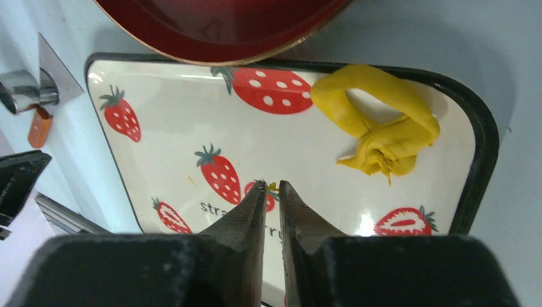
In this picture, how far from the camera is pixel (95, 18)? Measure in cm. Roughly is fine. approximately 26 centimeters
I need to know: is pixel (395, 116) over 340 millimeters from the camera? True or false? false
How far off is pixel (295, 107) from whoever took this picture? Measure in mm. approximately 190 millimeters
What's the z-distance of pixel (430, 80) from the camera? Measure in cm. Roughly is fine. approximately 13 centimeters
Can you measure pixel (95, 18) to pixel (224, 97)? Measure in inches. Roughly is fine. approximately 6 inches
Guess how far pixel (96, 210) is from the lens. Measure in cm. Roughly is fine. approximately 51 centimeters
